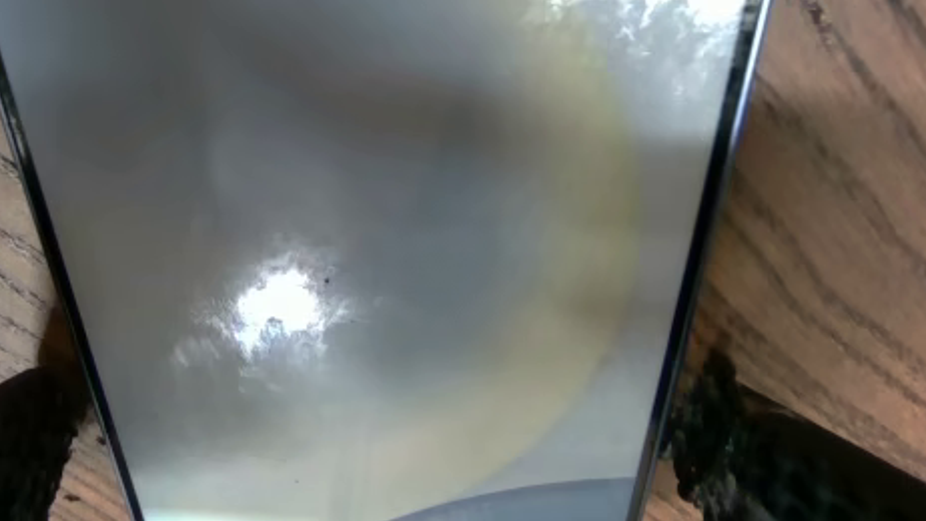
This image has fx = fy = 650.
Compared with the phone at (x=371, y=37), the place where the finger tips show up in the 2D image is lower.
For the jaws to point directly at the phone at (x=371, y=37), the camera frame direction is up.
